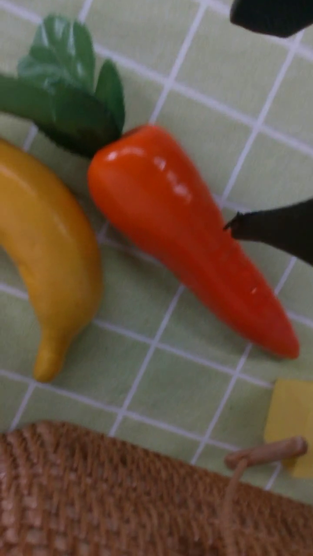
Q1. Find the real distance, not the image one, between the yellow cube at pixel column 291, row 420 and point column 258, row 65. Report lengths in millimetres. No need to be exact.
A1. 168 millimetres

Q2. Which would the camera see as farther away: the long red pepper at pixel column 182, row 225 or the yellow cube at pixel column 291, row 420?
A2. the yellow cube

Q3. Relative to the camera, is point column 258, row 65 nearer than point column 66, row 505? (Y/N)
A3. N

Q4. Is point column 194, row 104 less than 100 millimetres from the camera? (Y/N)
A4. N

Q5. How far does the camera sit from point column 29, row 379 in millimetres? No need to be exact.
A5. 202 millimetres

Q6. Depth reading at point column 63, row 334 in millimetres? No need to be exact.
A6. 165 millimetres

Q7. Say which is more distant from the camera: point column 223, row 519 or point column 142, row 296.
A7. point column 142, row 296

